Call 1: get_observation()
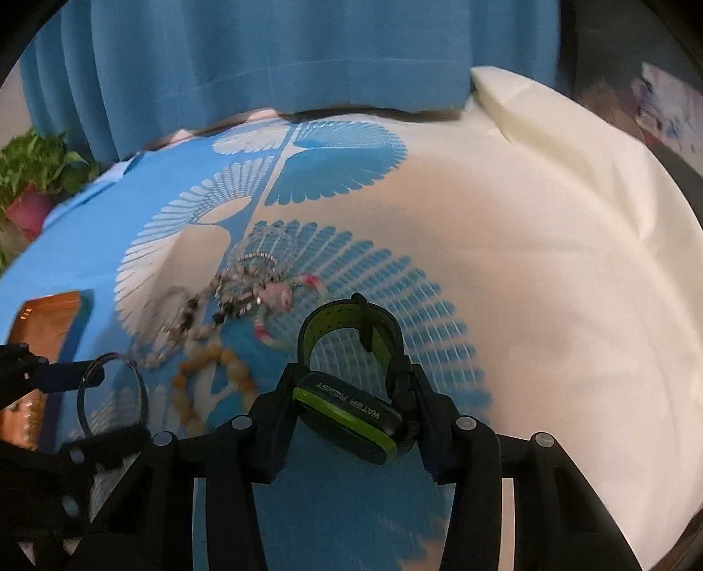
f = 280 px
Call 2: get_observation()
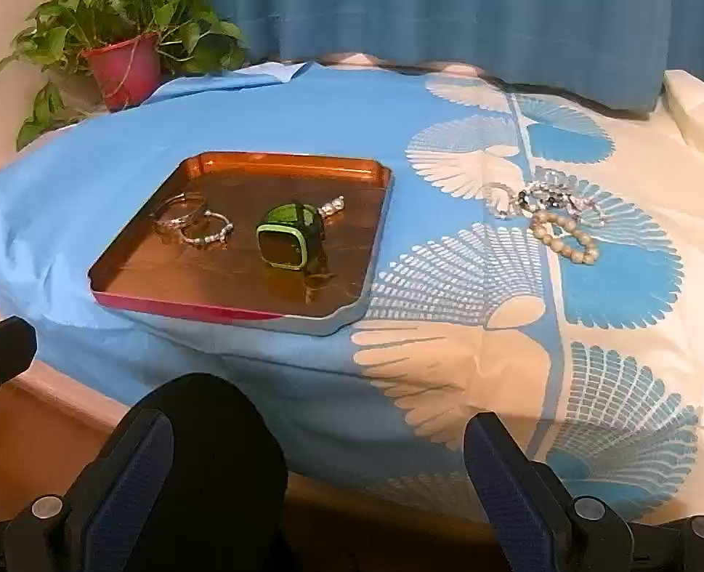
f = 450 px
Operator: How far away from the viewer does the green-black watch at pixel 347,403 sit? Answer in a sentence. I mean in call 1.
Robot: The green-black watch at pixel 347,403 sits about 82mm away.
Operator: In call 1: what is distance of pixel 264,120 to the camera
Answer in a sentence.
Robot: The depth is 451mm.
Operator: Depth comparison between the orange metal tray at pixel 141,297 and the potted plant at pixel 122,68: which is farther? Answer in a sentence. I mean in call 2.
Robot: The potted plant is farther.
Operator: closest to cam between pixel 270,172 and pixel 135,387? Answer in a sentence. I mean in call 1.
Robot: Pixel 135,387 is nearer.
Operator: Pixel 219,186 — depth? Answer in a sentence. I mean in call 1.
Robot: The depth is 283mm.
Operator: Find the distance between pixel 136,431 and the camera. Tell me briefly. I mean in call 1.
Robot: Maybe 103mm.
